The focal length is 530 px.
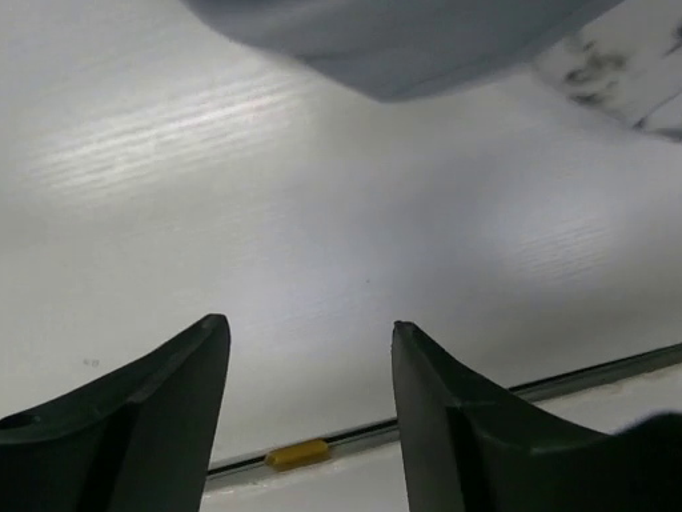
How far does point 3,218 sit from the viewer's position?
0.909 feet

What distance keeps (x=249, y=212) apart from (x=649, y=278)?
22.3cm

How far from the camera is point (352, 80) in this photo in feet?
0.866

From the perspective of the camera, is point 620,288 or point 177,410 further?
point 620,288

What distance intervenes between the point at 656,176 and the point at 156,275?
27.3cm

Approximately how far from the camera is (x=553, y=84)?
26.4 centimetres

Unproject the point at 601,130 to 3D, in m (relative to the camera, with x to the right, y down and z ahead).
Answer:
(0.133, -0.064, 0.272)

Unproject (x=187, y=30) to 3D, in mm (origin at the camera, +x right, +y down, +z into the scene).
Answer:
(-75, -110, 256)

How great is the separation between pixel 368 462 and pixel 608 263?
17.8 centimetres

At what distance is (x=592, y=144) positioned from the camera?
10.76 inches

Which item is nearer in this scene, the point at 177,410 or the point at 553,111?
the point at 177,410

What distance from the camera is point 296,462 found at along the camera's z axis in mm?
314

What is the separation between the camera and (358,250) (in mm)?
285

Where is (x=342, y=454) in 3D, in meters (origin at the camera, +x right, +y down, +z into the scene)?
(0.001, 0.119, 0.312)

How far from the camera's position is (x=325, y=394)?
306 millimetres

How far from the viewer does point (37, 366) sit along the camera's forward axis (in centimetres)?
29.9

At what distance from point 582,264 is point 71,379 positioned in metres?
0.300

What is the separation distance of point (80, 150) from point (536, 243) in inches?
9.71

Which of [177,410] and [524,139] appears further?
[524,139]

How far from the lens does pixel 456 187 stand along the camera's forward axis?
0.911ft

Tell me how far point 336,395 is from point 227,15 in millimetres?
212
